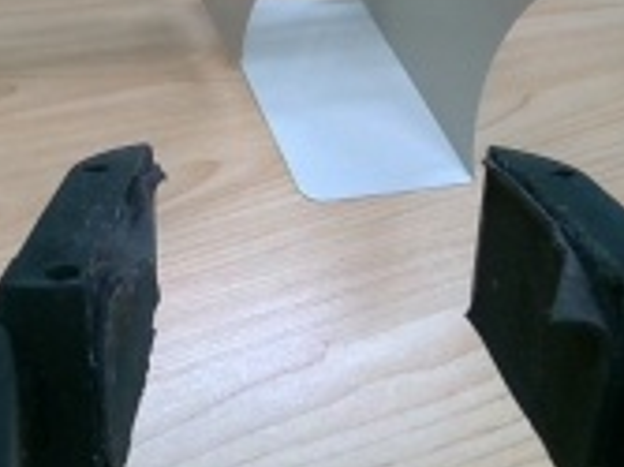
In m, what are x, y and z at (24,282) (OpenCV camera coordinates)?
(-0.026, 0.004, 0.071)

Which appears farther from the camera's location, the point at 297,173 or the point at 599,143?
the point at 599,143

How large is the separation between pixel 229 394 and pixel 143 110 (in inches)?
5.26

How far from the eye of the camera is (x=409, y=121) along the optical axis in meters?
0.384

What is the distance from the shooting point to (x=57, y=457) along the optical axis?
0.251 ft

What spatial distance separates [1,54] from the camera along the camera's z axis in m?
0.338

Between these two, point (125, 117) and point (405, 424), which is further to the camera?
point (125, 117)

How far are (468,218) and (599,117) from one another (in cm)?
12.2

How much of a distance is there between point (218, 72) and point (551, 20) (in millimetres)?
218

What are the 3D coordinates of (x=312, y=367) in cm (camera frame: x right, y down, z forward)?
(-0.1, 4.6, 28.8)

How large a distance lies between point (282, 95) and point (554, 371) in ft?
0.978

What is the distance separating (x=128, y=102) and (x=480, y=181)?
160 mm

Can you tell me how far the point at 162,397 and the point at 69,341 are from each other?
0.200 m

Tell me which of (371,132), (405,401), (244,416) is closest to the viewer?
(244,416)

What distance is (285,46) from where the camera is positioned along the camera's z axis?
0.393 meters

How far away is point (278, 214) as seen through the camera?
0.327 meters

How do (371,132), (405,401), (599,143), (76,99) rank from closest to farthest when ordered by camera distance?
(405,401), (76,99), (371,132), (599,143)

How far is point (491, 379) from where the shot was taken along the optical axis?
12.12 inches

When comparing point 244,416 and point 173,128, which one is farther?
point 173,128

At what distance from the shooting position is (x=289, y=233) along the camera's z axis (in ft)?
1.060

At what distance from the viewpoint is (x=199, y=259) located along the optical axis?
30.3 centimetres

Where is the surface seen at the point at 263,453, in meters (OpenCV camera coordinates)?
(-0.016, 0.070, 0.264)

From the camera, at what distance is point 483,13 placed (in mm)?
350
